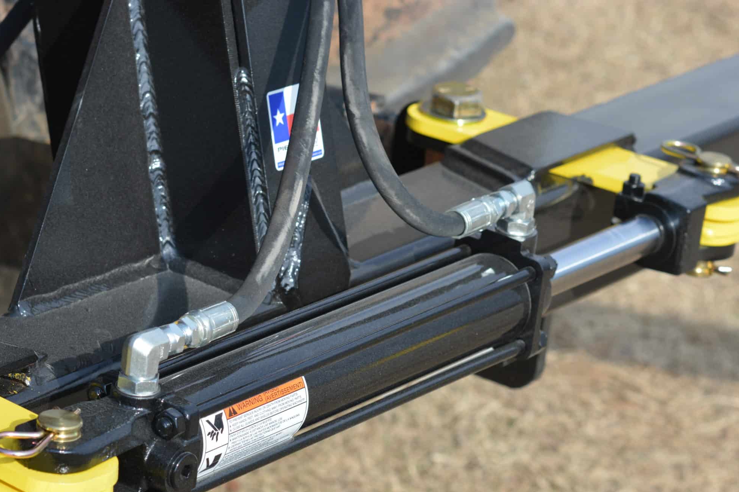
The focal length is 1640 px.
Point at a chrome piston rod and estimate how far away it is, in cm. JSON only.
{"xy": [604, 252], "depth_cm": 124.4}
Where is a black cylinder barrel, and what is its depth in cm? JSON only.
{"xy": [372, 341], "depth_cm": 106.5}
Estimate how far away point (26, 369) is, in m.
1.053
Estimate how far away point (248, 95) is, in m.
1.126
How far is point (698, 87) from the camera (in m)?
1.586
